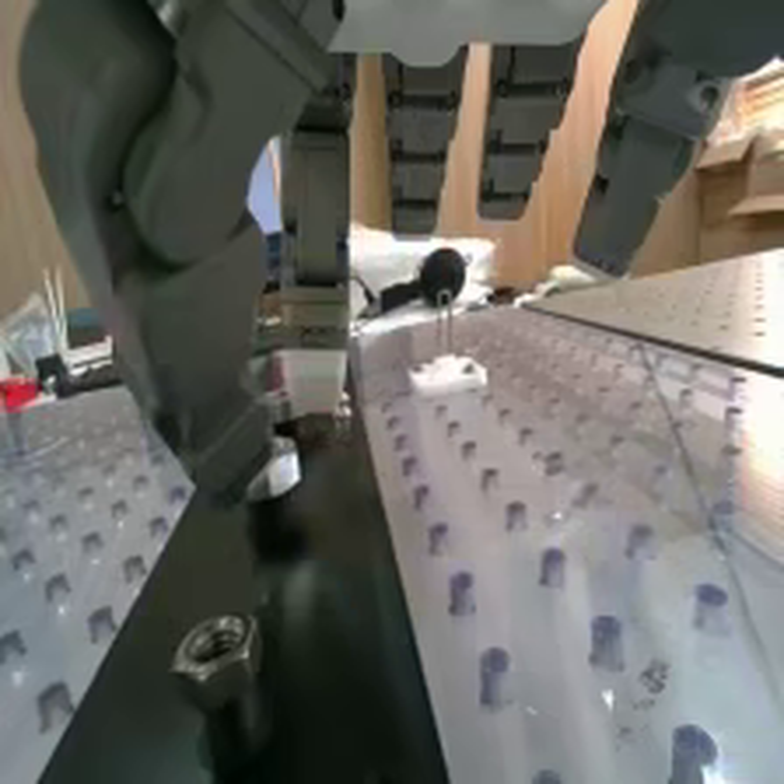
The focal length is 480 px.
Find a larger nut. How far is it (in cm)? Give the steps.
Pixel: (218, 659)
Edges: (173, 663), (257, 663)
Span in pixels = 257 - 173 = 84 px
True span ~ 1.4 cm
Depth = focal length * true span / span in pixels = 480 * 1.4 / 84 = 8.0 cm
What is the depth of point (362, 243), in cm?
115.6
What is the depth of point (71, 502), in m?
0.22
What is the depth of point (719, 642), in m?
0.09
